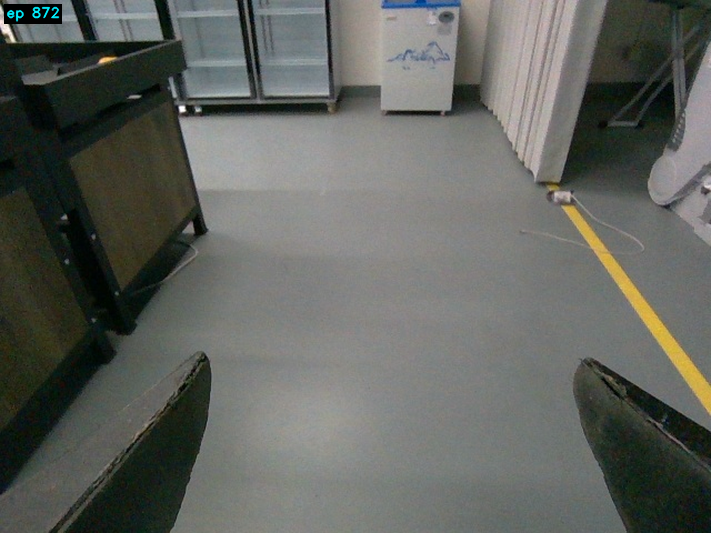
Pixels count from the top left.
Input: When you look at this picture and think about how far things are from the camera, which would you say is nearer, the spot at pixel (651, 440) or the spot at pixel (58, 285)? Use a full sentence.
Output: In this photo, of the spot at pixel (651, 440) and the spot at pixel (58, 285), the one closer to the camera is the spot at pixel (651, 440).
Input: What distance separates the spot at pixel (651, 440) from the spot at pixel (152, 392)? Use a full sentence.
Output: The distance from the spot at pixel (651, 440) to the spot at pixel (152, 392) is 0.091 metres.
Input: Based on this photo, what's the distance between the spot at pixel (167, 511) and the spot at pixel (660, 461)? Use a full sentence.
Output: A string stretched from the spot at pixel (167, 511) to the spot at pixel (660, 461) would measure 0.089 metres.
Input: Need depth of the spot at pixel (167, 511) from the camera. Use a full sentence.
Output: The estimated depth of the spot at pixel (167, 511) from the camera is 0.082 metres.
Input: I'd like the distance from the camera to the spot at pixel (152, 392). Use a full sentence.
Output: From the lens, the spot at pixel (152, 392) is about 0.083 metres away.
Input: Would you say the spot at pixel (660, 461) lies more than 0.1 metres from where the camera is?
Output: No.
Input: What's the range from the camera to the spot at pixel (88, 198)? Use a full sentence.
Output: In camera coordinates, the spot at pixel (88, 198) has a depth of 1.135 metres.
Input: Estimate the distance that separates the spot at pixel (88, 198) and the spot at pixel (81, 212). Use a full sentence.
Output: Measured point to point, the spot at pixel (88, 198) and the spot at pixel (81, 212) are 0.054 metres apart.
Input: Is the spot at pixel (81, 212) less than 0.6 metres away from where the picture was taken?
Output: No.
